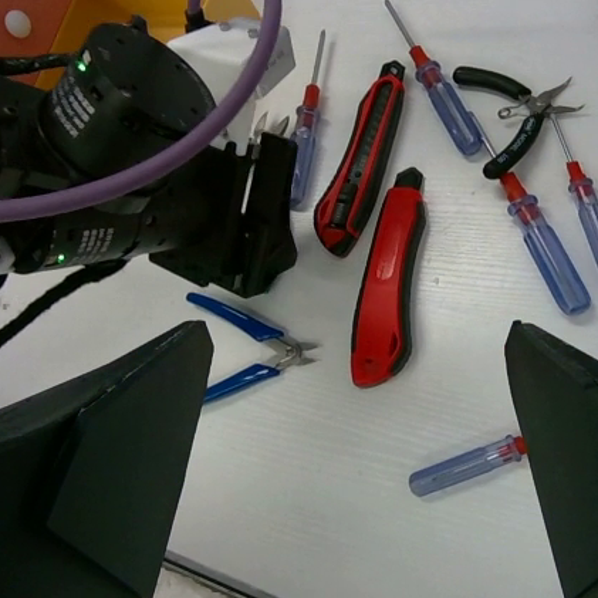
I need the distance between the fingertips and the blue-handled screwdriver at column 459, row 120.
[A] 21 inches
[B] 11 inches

B

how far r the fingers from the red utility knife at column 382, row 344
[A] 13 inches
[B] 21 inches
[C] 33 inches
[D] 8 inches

D

